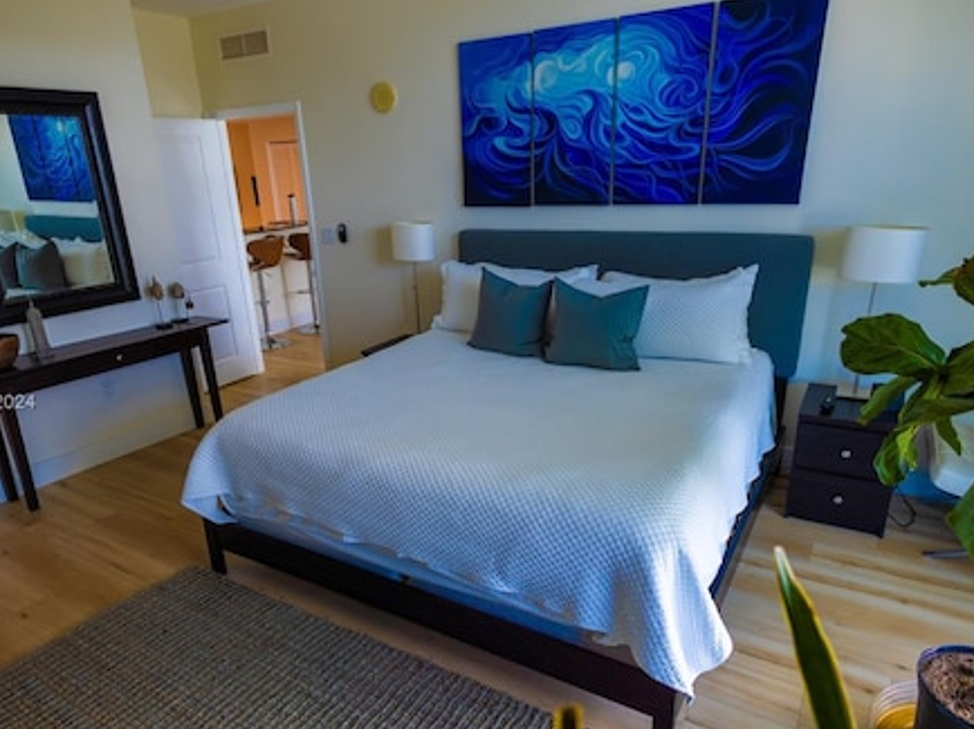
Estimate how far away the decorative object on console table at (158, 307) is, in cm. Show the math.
Edges: (151, 277), (165, 328)
Real span ≈ 33.1 cm
Span in pixels = sqrt((165 - 151)^2 + (328 - 277)^2) = 53 px
Focal length ≈ 640 px
Depth = focal length * real span / span in pixels = 640 * 33.1 / 53 = 399.7 cm
